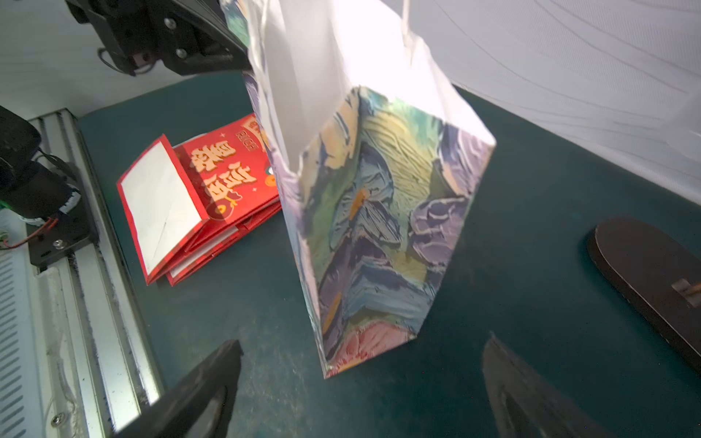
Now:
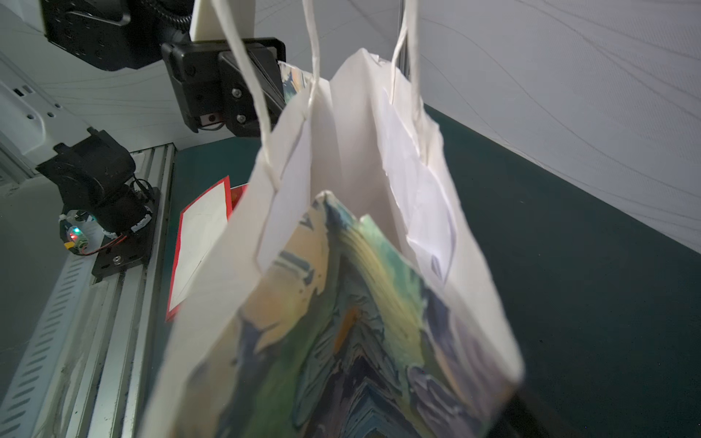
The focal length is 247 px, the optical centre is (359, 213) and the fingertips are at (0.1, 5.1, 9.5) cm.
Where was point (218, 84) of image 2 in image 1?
[146, 15]
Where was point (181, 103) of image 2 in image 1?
[108, 42]
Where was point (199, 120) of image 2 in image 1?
[133, 61]
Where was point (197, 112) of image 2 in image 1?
[129, 52]
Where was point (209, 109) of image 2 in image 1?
[141, 47]
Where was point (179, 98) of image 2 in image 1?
[103, 36]
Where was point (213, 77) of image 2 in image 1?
[139, 7]
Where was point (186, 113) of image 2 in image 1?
[118, 54]
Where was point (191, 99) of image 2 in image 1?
[120, 36]
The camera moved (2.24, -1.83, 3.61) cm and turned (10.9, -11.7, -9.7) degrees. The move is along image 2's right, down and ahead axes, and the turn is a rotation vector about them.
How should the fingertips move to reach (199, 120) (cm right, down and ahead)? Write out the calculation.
Match in image 1: (133, 61)
Lens distortion: small
Corrected for the turn = (133, 61) rotated by (-10.9, 11.7, 9.7) degrees = (245, 110)
Shift in x = 245 - 199 = 46 px
Pixels from centre = 245 - 359 = -114 px
Depth = (focal length * move right - pixels from centre * move ahead) / shift = (247 * 2.24 - (-114) * 3.61) / 46 = (553.28 - (-411.54)) / 46 = 964.82 / 46 = 21.0 cm
Right of the camera ≈ -13.7 cm
Down from the camera ≈ -7.4 cm
Offset = (right, down, depth) - fingertips = (-13.7, -7.4, 21.0) - (0.1, 5.1, 9.5) = (-13.8, -12.5, 11.5) cm
Between the fingers? no
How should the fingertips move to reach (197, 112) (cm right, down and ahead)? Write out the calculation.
Match in image 1: (129, 52)
Lens distortion: small
Corrected for the turn = (129, 52) rotated by (-10.9, 11.7, 9.7) degrees = (244, 104)
Shift in x = 244 - 197 = 47 px
Pixels from centre = 244 - 359 = -115 px
Depth = (focal length * move right - pixels from centre * move ahead) / shift = (247 * 2.24 - (-115) * 3.61) / 47 = (553.28 - (-415.15)) / 47 = 968.43 / 47 = 20.6 cm
Right of the camera ≈ -13.6 cm
Down from the camera ≈ -7.9 cm
Offset = (right, down, depth) - fingertips = (-13.6, -7.9, 20.6) - (0.1, 5.1, 9.5) = (-13.7, -13.0, 11.1) cm
Between the fingers? no
